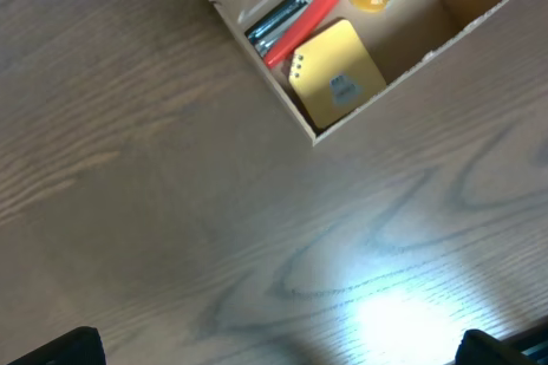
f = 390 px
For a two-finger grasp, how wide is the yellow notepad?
About 78 mm
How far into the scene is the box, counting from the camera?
About 376 mm
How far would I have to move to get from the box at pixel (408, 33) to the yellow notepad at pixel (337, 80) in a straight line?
About 85 mm
